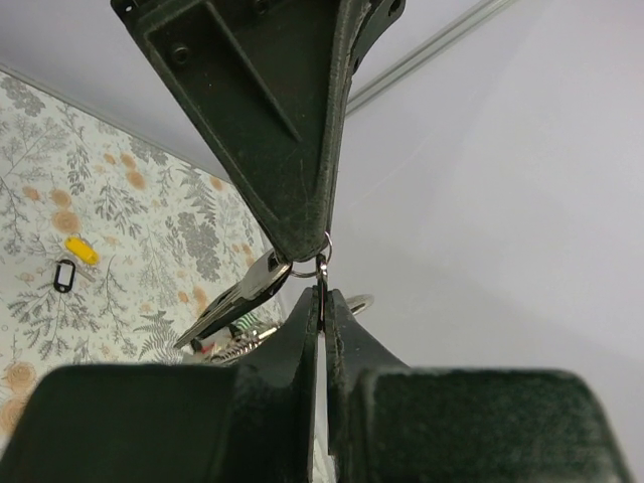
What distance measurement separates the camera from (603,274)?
63.2cm

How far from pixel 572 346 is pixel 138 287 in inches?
27.38

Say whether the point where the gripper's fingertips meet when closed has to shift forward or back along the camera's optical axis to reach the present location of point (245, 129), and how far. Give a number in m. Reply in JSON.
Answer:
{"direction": "back", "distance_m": 0.028}

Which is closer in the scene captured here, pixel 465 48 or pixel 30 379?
pixel 30 379

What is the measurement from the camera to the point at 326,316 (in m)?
0.12

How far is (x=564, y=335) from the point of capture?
64.2cm

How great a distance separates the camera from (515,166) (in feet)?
2.42

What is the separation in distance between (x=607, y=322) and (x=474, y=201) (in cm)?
29.8

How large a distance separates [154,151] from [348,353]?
820 millimetres

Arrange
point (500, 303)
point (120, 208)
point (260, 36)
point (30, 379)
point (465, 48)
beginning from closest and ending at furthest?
point (260, 36), point (30, 379), point (120, 208), point (500, 303), point (465, 48)

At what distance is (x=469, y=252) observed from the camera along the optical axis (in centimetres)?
74.7

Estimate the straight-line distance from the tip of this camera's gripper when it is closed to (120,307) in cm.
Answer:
51.0

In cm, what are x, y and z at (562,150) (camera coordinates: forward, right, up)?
(70.1, 42.7, 17.2)

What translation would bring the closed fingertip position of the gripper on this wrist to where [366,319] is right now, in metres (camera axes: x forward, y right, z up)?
(0.667, 0.086, -0.133)

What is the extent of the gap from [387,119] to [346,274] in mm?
368

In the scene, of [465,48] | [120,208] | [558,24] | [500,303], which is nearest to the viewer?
[120,208]

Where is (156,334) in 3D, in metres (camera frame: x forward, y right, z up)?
(0.590, -0.254, -0.133)

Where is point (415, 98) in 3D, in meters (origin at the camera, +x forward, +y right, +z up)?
(0.880, 0.201, 0.332)

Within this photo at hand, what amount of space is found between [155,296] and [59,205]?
187 millimetres

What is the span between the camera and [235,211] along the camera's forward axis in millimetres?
943

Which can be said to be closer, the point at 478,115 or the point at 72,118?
the point at 72,118

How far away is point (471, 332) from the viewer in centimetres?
71.5

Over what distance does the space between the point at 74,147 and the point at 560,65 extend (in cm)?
87.4

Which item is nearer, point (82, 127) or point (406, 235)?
point (82, 127)

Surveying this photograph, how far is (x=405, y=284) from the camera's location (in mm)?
799

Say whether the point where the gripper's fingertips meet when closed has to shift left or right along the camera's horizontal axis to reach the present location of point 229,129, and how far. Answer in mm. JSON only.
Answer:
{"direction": "left", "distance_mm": 29}

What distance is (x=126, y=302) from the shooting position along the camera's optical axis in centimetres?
57.2
